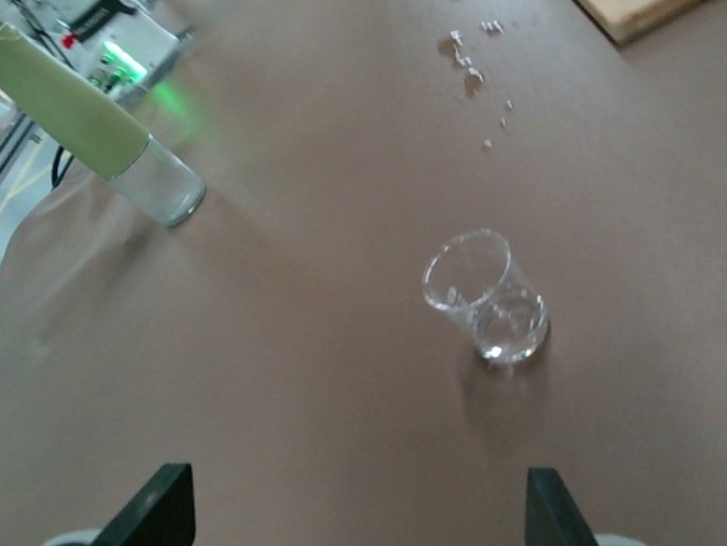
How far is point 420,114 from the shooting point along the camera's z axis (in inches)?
19.68

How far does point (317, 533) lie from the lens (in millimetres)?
313

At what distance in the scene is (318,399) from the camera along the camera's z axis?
370 millimetres

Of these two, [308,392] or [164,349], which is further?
[164,349]

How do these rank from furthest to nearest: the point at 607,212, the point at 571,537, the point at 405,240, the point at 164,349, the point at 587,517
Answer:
the point at 164,349
the point at 405,240
the point at 607,212
the point at 587,517
the point at 571,537

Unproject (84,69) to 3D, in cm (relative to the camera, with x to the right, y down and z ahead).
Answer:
(-52.4, -38.3, 110.3)

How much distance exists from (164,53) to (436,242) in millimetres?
933

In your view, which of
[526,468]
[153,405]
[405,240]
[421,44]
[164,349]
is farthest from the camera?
[421,44]

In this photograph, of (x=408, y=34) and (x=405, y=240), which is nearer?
(x=405, y=240)

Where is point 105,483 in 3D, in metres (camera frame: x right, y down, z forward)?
(-0.199, 0.163, 0.452)

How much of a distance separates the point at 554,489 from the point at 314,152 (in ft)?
1.57

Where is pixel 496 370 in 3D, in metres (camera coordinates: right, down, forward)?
(0.073, 0.053, 0.305)

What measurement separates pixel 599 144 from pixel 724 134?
0.238ft

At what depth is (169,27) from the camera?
130.9 cm

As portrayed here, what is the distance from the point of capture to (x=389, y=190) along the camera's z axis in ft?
1.51

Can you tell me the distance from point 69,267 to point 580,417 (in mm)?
705

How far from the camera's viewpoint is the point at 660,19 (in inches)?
15.16

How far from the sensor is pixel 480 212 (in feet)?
1.26

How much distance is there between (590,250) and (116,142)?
1.579 feet

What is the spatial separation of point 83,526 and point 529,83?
0.48 metres

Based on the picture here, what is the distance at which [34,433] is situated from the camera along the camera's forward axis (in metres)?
0.56

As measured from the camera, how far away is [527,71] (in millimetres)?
445

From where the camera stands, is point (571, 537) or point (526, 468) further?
point (526, 468)
